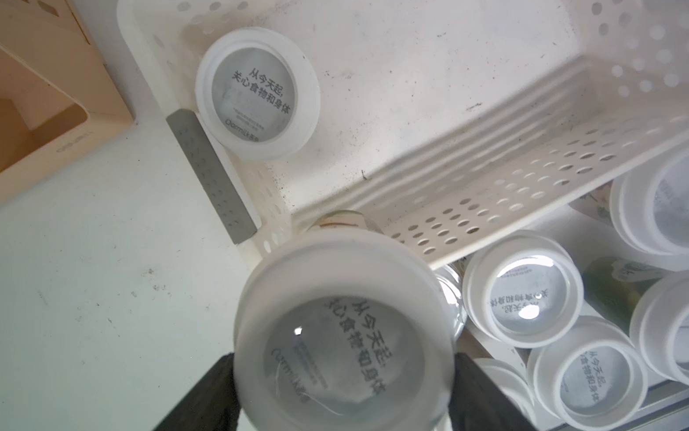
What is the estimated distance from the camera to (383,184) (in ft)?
0.813

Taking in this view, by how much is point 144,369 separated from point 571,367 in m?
0.356

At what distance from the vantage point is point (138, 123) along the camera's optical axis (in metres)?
0.244

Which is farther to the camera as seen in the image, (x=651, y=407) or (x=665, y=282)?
(x=651, y=407)

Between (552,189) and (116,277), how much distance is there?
0.354m

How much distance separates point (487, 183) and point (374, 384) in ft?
0.626

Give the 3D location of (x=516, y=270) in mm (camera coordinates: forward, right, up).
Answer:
(190, 110, -33)

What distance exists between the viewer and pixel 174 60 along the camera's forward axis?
0.176 m

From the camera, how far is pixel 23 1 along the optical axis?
18.3 centimetres

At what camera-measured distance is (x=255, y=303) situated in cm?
8.5

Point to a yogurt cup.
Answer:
(341,296)

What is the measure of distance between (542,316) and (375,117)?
0.580ft

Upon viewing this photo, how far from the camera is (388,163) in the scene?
0.244 m

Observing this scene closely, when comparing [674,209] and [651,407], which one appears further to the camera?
[651,407]

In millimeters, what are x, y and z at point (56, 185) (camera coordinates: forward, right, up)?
(256, -249, 25)

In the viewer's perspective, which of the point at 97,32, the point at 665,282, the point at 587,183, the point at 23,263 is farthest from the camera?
the point at 23,263

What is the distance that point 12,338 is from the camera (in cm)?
28.9

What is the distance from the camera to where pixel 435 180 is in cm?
24.6
